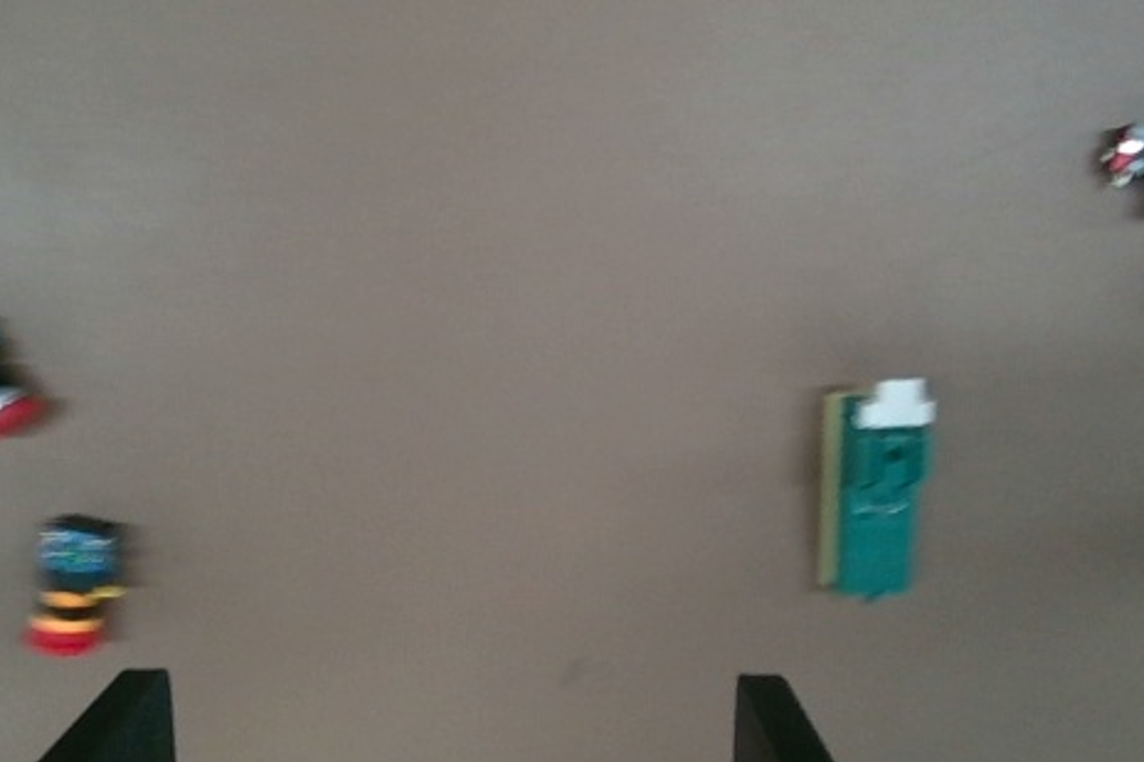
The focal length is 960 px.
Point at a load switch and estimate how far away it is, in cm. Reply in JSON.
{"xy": [874, 494], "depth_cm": 55.9}
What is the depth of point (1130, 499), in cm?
60.6
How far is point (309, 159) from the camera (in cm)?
54.9
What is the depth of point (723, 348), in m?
0.578
